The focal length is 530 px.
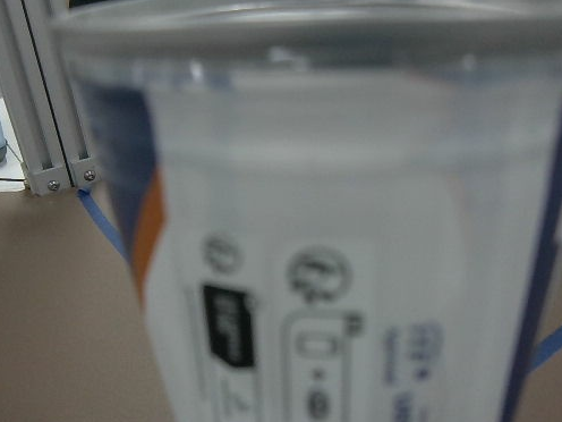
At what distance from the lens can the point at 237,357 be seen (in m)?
0.115

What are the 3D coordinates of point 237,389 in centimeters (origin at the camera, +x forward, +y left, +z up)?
(13.4, 1.1, -4.6)

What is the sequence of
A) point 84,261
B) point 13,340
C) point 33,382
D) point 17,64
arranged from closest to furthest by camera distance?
point 33,382
point 13,340
point 84,261
point 17,64

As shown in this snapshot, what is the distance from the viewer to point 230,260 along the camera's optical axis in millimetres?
106

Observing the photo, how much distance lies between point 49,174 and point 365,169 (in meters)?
0.429

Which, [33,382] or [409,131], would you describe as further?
[33,382]

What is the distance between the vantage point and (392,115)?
0.100 metres

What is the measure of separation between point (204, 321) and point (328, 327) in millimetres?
27

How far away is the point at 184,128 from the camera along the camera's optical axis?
0.326 ft

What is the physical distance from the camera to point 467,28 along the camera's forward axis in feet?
0.422

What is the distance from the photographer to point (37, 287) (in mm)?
368

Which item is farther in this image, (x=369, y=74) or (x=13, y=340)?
(x=13, y=340)

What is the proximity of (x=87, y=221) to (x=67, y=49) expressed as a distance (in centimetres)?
13.8

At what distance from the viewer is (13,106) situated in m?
0.434

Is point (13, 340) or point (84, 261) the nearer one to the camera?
point (13, 340)

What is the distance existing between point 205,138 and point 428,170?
0.047 m

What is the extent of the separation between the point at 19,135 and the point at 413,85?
0.423 metres

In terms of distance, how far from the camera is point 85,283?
0.370 m

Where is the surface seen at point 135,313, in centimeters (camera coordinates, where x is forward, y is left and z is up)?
(34.0, 9.5, -6.7)

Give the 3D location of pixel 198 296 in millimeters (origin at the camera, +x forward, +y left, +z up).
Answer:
(111, 17, -18)

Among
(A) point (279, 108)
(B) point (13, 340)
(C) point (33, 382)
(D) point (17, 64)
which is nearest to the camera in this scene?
(A) point (279, 108)

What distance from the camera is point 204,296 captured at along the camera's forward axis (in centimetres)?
11.0

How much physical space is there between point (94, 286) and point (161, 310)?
0.258 meters
